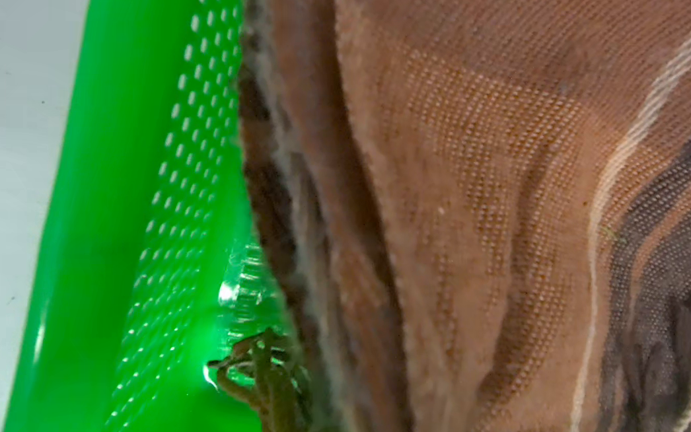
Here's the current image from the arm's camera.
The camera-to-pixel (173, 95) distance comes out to 121 mm.
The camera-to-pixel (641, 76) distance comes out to 93 mm.
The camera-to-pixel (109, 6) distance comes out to 102 mm.
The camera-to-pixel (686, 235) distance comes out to 114 mm.
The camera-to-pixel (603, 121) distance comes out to 97 mm.
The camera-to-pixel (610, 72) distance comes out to 91 mm.
